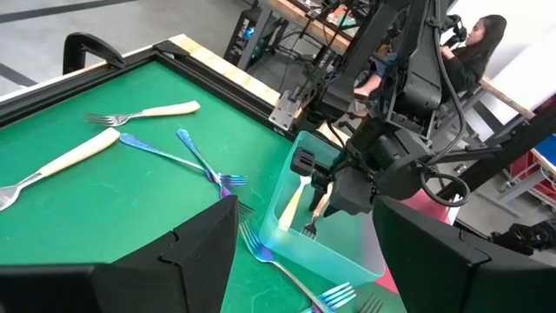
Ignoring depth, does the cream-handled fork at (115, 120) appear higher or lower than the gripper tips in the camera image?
higher
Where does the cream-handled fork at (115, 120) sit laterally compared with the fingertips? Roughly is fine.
11 in to the left
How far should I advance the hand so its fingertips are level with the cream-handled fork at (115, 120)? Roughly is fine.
13 in
